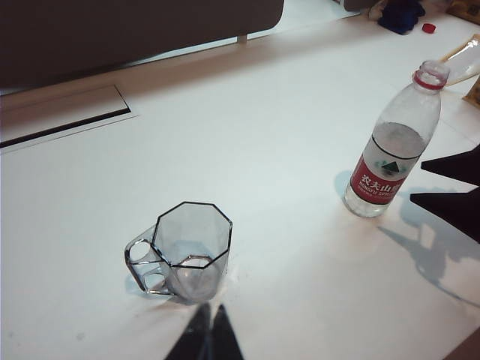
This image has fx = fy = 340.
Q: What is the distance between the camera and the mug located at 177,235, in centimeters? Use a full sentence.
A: Seen from the camera, the mug located at 177,235 lies at a depth of 39.2 cm.
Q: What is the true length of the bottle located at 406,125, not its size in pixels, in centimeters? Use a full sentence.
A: From one end to the other, the bottle located at 406,125 is roughly 22.7 cm.
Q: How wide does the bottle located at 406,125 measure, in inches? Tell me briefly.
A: Edge to edge, the bottle located at 406,125 spans 2.3 in.
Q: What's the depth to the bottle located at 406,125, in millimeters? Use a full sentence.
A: Relative to the camera, the bottle located at 406,125 sits at a depth of 379 mm.
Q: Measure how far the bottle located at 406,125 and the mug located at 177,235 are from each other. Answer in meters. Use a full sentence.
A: The mug located at 177,235 lies at a distance from the bottle located at 406,125 of about 0.285 m.
